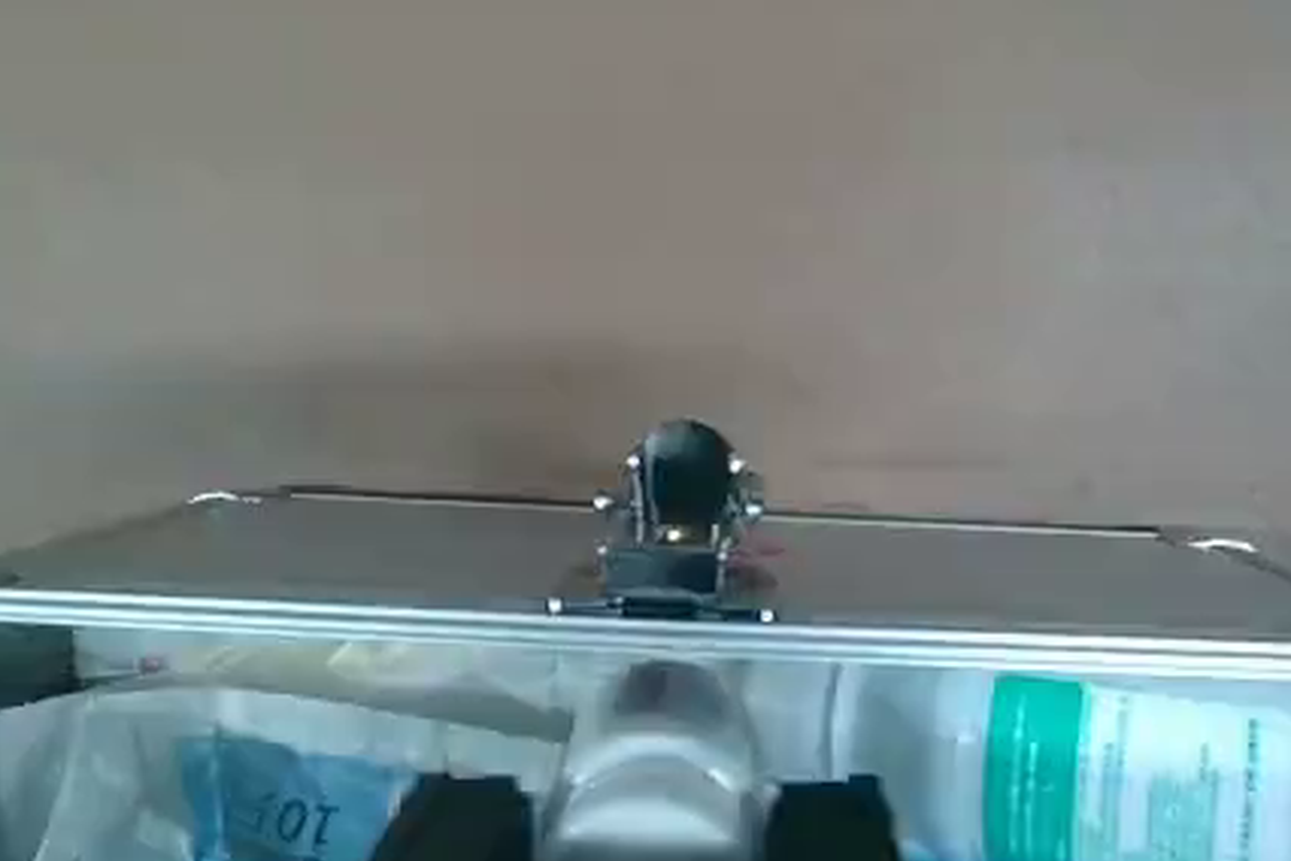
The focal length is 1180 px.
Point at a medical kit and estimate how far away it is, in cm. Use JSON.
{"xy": [689, 629], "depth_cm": 17.0}
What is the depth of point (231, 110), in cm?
28.5
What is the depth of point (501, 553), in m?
0.215
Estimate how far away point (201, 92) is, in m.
0.285
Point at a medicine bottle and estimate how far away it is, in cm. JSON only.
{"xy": [647, 856], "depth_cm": 12.6}
